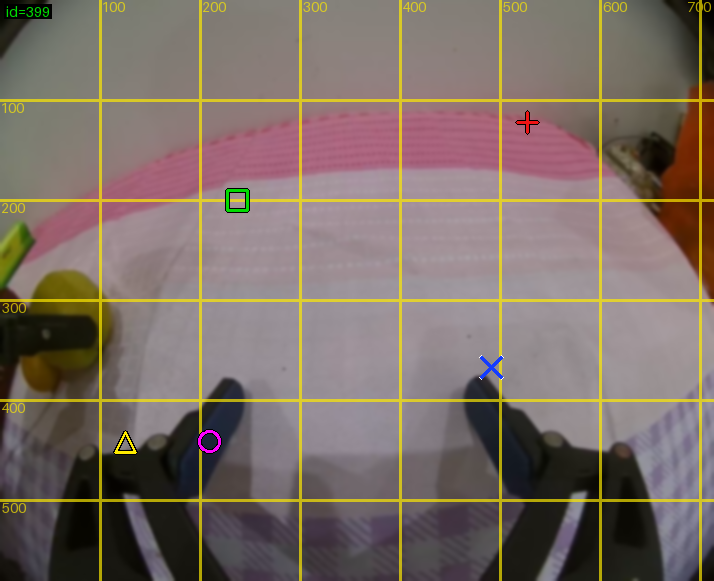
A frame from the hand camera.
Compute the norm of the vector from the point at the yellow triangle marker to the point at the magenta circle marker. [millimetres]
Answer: 92
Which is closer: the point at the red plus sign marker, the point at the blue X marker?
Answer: point at the blue X marker
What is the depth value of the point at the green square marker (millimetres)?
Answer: 247
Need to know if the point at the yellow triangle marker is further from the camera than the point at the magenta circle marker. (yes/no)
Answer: Yes.
